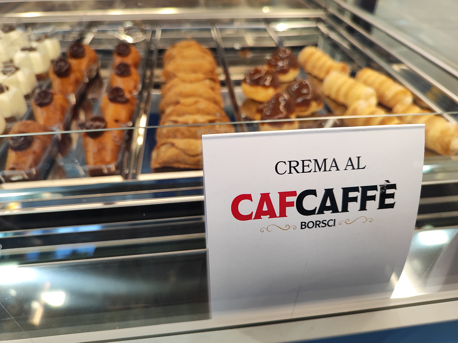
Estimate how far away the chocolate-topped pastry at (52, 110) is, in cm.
33.1
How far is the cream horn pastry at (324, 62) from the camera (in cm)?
46.5
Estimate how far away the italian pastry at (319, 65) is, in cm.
46.5
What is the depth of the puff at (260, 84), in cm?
46.3
